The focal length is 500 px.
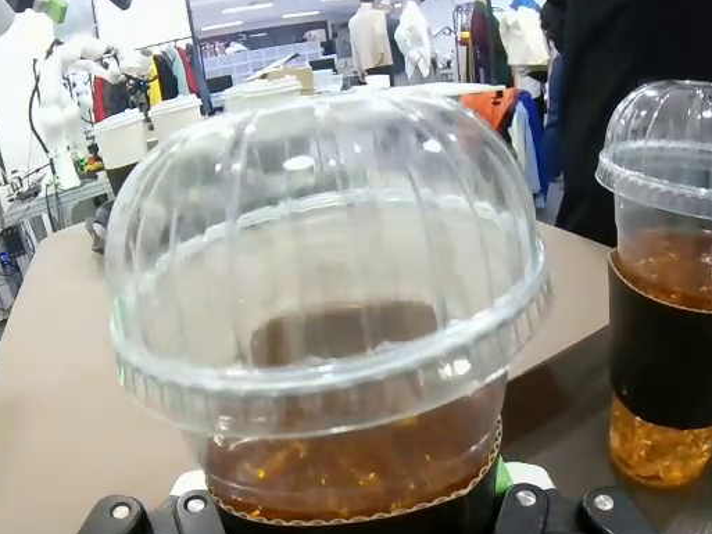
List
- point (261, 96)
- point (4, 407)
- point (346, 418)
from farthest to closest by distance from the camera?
point (261, 96), point (4, 407), point (346, 418)

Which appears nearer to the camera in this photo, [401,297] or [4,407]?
[401,297]

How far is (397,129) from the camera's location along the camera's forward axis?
0.269 feet

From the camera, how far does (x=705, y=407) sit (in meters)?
0.161

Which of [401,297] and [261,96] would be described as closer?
[401,297]

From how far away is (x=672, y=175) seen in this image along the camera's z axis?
5.64 inches

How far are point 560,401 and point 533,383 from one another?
0.073ft

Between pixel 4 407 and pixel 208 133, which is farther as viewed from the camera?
pixel 4 407

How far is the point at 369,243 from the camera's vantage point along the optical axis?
0.254 feet

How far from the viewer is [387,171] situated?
0.079 meters

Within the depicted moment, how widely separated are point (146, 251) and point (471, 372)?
5.8 centimetres

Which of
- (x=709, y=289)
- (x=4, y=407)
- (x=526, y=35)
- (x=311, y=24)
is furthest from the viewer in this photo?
(x=311, y=24)

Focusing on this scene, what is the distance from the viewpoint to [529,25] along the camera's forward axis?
370.2 cm

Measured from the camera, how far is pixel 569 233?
496 mm

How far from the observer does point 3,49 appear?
1990 millimetres

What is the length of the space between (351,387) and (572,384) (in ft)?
0.760

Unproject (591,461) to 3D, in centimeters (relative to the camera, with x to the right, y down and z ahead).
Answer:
(11.9, 9.7, 22.1)

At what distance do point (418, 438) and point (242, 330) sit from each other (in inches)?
1.38

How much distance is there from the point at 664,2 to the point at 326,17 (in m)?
5.372

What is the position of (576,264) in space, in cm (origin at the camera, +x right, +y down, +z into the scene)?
(20.1, -0.4, 43.0)

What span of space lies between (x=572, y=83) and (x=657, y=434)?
42.9 cm

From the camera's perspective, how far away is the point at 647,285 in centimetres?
16.7

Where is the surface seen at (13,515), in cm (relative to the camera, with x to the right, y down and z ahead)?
(-21.0, 14.7, 22.7)
